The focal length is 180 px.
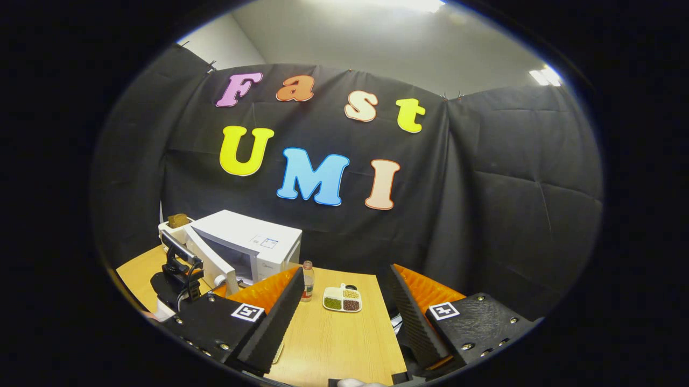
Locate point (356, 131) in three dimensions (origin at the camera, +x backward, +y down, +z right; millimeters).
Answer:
(-864, -404, 61)

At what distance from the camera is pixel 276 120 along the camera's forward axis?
2.630 feet

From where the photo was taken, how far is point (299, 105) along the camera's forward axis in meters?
0.808

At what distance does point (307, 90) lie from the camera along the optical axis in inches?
31.31

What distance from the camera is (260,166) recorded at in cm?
82.0

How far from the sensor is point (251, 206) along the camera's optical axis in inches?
32.87

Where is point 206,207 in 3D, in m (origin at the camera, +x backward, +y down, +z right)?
(-0.781, 0.066, -0.829)

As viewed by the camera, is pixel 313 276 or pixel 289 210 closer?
pixel 313 276

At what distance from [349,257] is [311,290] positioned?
1.302ft

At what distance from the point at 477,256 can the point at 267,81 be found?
1.550 metres

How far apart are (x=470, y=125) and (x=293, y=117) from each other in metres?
0.993

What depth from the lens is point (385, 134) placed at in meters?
0.881

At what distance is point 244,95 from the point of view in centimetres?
74.3

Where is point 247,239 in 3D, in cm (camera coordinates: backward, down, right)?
(-49.9, 16.1, -33.1)

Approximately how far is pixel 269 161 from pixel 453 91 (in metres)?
1.425

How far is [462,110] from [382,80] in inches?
21.84

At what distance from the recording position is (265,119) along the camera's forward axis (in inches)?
31.14

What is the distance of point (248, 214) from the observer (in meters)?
0.837

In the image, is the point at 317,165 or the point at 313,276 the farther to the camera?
the point at 317,165

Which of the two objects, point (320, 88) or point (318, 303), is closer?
point (318, 303)

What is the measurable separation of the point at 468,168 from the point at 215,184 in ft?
4.492
